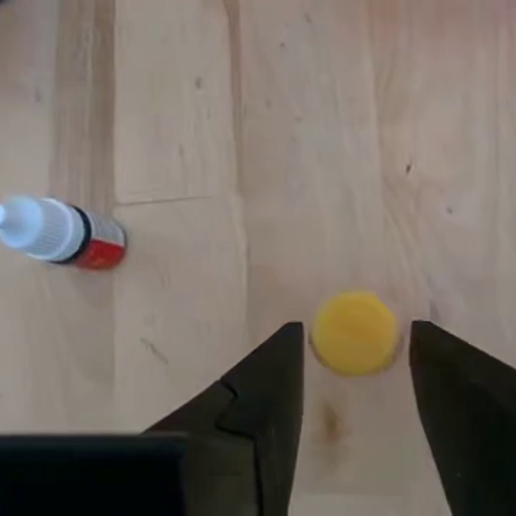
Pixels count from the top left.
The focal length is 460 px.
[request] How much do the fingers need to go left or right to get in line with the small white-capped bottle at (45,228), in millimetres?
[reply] left: 85 mm
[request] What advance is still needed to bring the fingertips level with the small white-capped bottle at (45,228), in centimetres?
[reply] 2.8 cm
